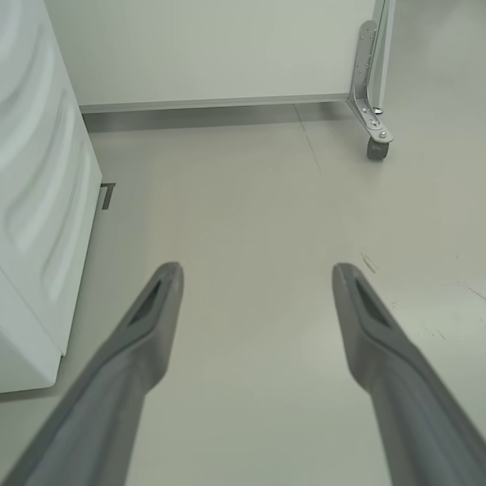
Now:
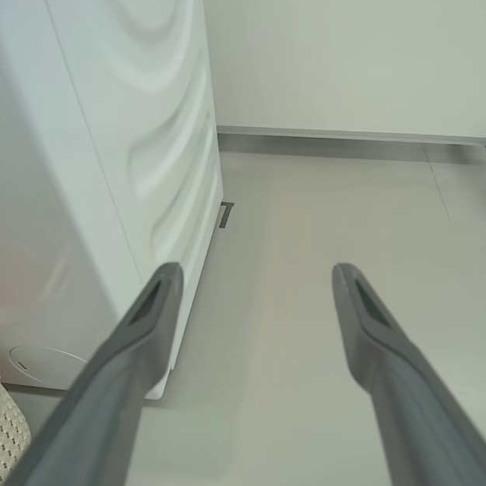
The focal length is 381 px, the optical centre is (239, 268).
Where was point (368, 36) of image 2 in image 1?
[219, 1]
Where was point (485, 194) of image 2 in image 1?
[351, 145]
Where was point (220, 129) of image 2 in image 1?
[85, 109]
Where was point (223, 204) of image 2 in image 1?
[104, 185]
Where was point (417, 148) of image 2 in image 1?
[289, 110]
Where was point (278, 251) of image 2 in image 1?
[165, 224]
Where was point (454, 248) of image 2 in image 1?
[326, 198]
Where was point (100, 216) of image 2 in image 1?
out of view
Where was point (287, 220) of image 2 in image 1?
[171, 193]
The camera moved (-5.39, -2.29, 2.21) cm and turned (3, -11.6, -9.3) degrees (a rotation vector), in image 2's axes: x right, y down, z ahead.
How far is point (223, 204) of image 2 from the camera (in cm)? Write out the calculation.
Match in image 1: (104, 185)
Lens distortion: small
Without the rotation = (104, 185) rotated by (-3, 11.6, 9.3) degrees = (199, 195)
Parallax in x = 199 − 223 = -24 px
Pixels from centre = 199 − 239 = -40 px
Depth = (focal length × move right − pixels from centre × move ahead) ÷ parallax = (381 × (-5.39) − (-40) × 2.21) ÷ (-24) = (-2053.59 − (-88.4)) ÷ (-24) = -1965.19 ÷ (-24) = 81.9 cm
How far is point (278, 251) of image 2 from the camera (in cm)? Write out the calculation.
Match in image 1: (165, 224)
Lens distortion: small
Without the rotation = (165, 224) rotated by (-3, 11.6, 9.3) degrees = (249, 240)
Parallax in x = 249 − 278 = -29 px
Pixels from centre = 249 − 239 = 10 px
Depth = (focal length × move right − pixels from centre × move ahead) ÷ parallax = (381 × (-5.39) − 10 × 2.21) ÷ (-29) = (-2053.59 − 22.1) ÷ (-29) = -2075.69 ÷ (-29) = 71.6 cm
